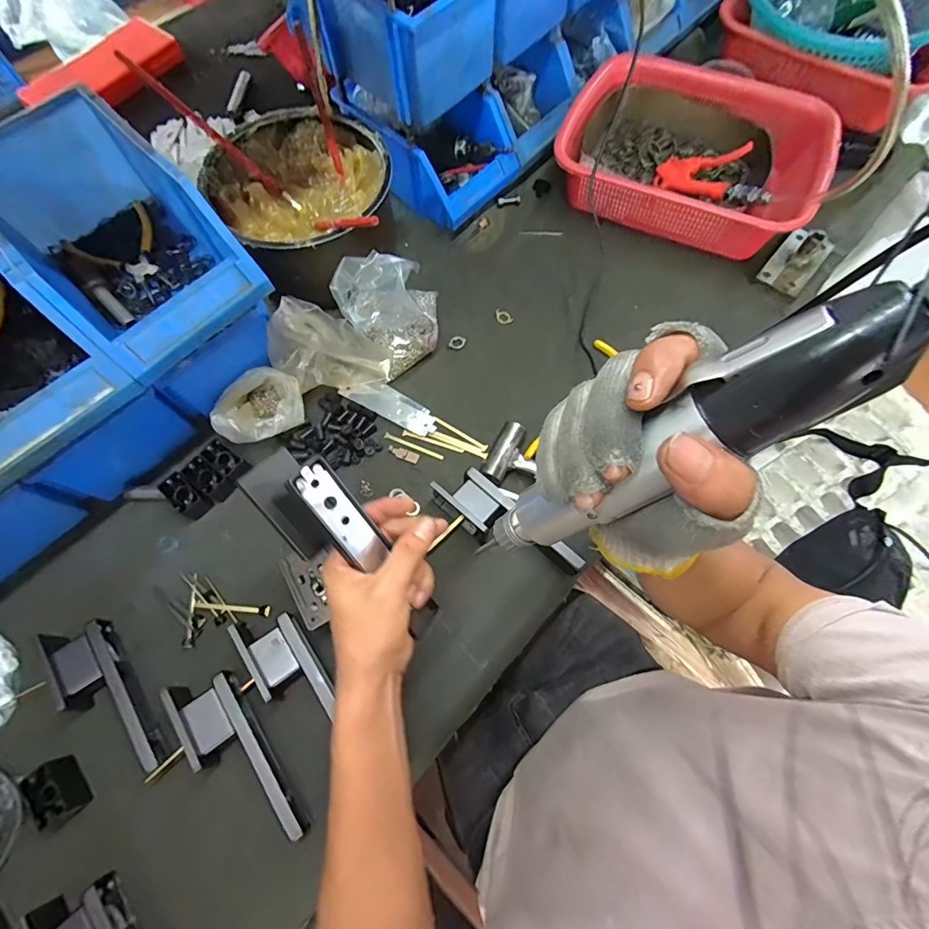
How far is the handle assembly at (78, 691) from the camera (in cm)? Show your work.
Opposite edges: (71, 638), (147, 779)
Physical span ≈ 16.3 cm
Apparent span = √((147 − 71)² + (779 − 638)²) = 160 px
Focal length ≈ 450 px
Depth = focal length × physical span / apparent span = 450 × 16.3 / 160 = 45.8 cm
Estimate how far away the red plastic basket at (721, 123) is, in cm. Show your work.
Opposite edges: (567, 110), (828, 189)
Physical span ≈ 40.4 cm
Apparent span = √((828 − 567)² + (189 − 110)²) = 273 px
Depth = focal length × physical span / apparent span = 450 × 40.4 / 273 = 66.6 cm
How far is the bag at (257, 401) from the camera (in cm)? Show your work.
Opposite edges: (210, 413), (304, 412)
Physical span ≈ 11.9 cm
Apparent span = √((304 − 210)² + (413 − 412)²) = 94 px
Depth = focal length × physical span / apparent span = 450 × 11.9 / 94 = 57.0 cm
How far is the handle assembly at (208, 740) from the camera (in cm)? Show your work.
Opposite edges: (212, 678), (295, 842)
Physical span ≈ 17.9 cm
Apparent span = √((295 − 212)² + (842 − 678)²) = 184 px
Depth = focal length × physical span / apparent span = 450 × 17.9 / 184 = 43.8 cm
